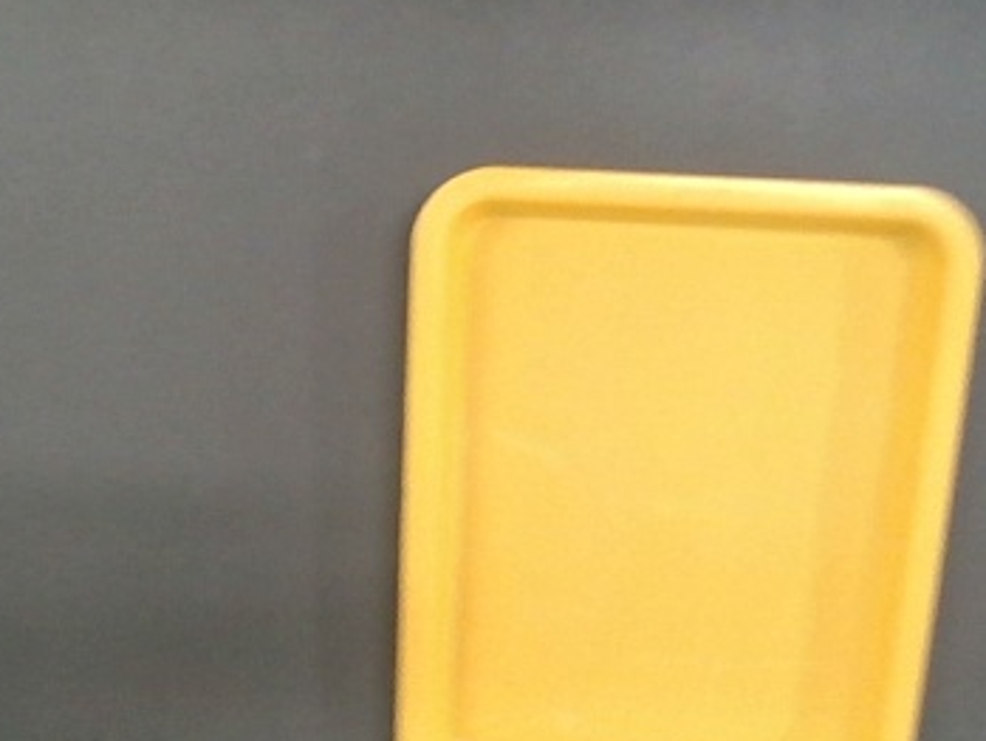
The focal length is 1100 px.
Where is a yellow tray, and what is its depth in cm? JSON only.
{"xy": [682, 326], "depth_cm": 54.3}
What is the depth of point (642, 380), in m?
0.550
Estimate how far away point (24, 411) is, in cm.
57.4
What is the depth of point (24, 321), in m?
0.563
